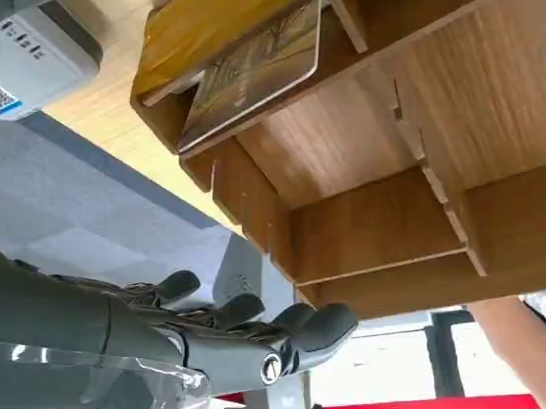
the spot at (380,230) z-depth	9 inches
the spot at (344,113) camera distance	9 inches
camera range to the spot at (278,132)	9 inches
